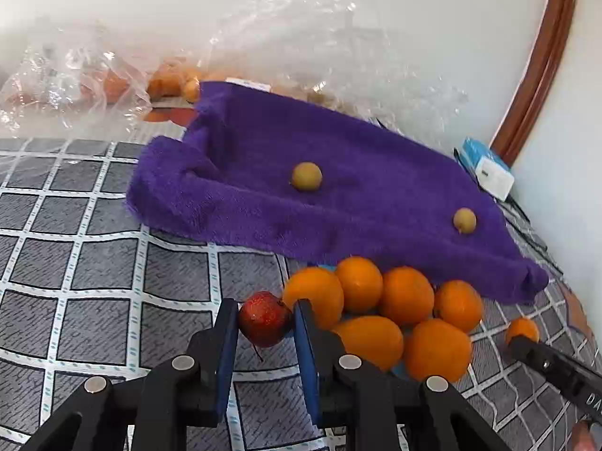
To get to the purple towel @ <388, 196> in this view, which way must the small red fruit @ <262, 315> slide, left or right? Answer in JSON.
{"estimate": "right"}
To end up at the purple towel @ <388, 196>, does the grey checked cloth @ <29, 284> have to move farther from the camera or closer to it? Answer in JSON.
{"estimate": "farther"}
When the small red fruit @ <262, 315> is the comparison point, does the purple towel @ <388, 196> sit farther from the camera or closer to it? Answer in JSON.
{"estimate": "farther"}
in the image, relative to the small red fruit @ <262, 315>, is the grey checked cloth @ <29, 284> left or right? Answer in JSON.
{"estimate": "left"}
